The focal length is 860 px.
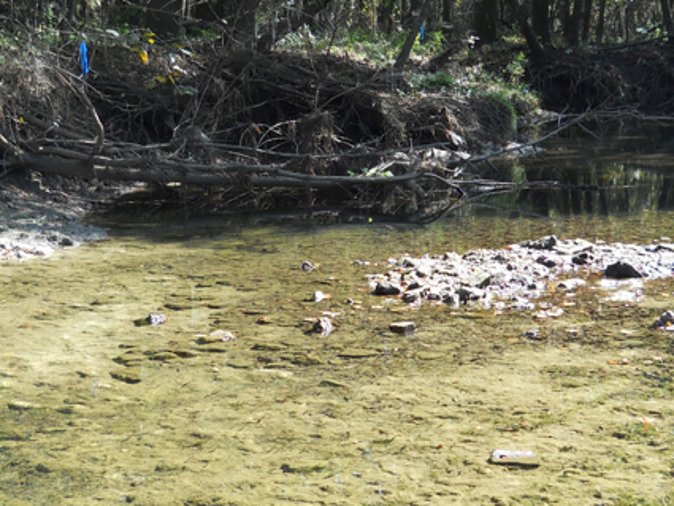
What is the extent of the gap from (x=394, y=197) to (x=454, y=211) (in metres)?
0.65

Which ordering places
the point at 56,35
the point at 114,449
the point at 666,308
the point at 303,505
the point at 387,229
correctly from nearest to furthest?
the point at 303,505, the point at 114,449, the point at 666,308, the point at 387,229, the point at 56,35

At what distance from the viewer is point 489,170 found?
37.0 ft

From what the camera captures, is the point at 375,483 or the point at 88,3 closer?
the point at 375,483

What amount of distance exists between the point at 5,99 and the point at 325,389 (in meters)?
5.67

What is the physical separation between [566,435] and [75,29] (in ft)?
24.3

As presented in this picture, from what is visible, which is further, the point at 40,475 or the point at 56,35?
the point at 56,35

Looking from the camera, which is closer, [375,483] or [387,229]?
[375,483]

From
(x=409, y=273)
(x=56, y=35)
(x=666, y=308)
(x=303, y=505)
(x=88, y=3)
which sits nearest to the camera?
(x=303, y=505)

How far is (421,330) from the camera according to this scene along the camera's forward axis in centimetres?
445

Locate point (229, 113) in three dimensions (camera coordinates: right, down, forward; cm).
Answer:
(-117, -154, 961)

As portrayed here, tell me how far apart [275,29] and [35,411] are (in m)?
7.49

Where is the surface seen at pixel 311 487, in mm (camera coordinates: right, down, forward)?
(-78, 761, 2829)

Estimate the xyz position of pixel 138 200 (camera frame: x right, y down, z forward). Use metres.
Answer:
(-2.04, -0.55, 9.19)

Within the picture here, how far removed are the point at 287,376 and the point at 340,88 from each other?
6854mm

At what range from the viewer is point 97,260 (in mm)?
6357

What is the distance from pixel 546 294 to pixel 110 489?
2929 millimetres

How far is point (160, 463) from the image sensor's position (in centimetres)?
307

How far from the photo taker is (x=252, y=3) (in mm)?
11549

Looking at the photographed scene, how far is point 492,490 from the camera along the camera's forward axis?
271 centimetres

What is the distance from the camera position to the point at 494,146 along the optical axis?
12284 mm

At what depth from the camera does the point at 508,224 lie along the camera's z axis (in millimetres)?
7407

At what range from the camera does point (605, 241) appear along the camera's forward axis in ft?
20.8
